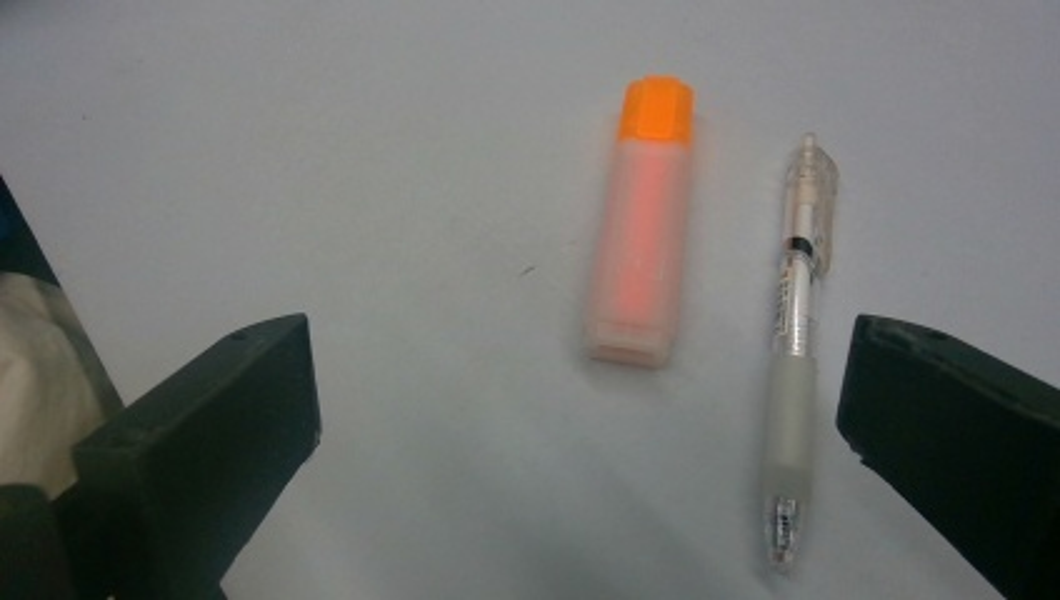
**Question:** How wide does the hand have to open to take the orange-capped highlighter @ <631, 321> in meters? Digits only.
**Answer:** 0.025

